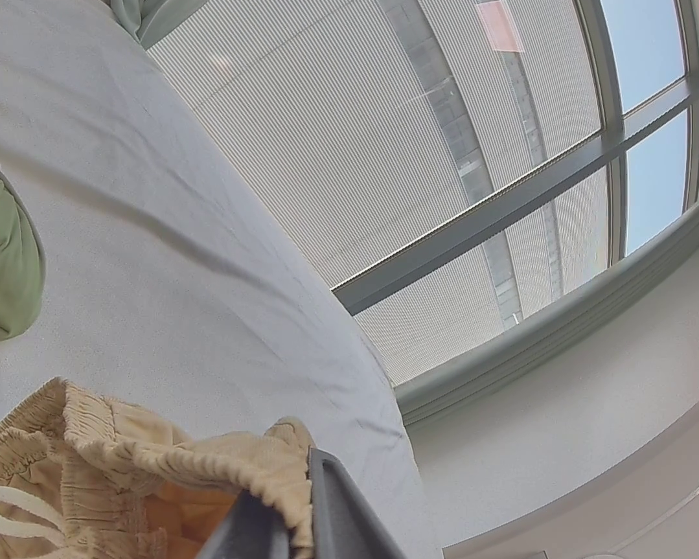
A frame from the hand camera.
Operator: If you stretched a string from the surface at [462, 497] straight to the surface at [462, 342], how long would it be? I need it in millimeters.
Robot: They're about 917 millimeters apart.
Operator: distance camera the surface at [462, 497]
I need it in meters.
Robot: It's 1.740 meters away.
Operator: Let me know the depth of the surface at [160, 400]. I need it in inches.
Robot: Looks like 11.6 inches.
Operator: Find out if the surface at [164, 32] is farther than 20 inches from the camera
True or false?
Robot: True.
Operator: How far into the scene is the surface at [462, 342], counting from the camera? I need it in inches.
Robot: About 75.1 inches.
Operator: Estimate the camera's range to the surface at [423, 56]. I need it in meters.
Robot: 1.104 meters from the camera.
